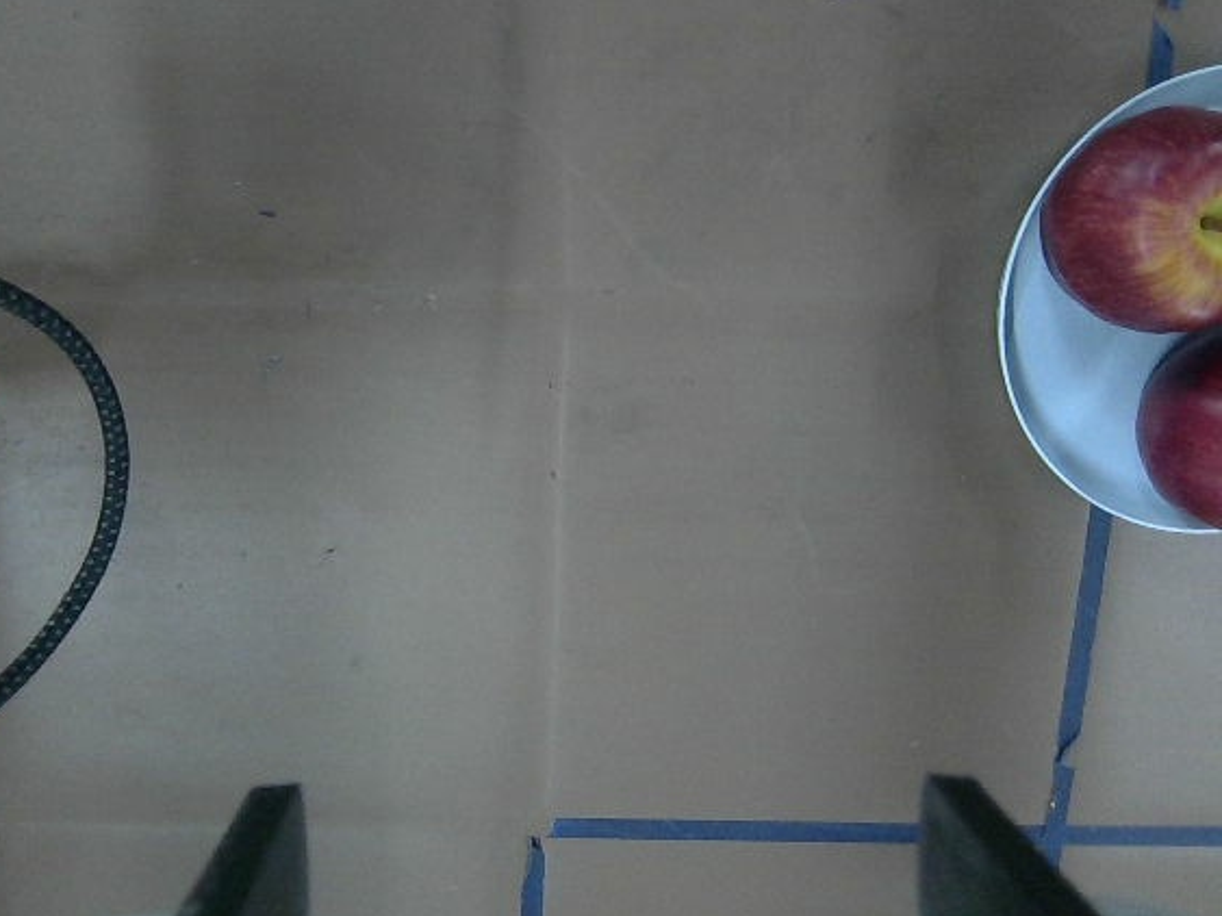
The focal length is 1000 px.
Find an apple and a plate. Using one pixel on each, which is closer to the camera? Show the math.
Apple: pixel (1131, 211), depth: about 33.7 cm
Plate: pixel (1075, 370), depth: about 41.1 cm
Compare the depths: 33.7 < 41.1
Closer to the camera: apple
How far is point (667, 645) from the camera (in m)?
0.44
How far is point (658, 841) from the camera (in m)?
0.46
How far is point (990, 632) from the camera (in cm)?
43.9
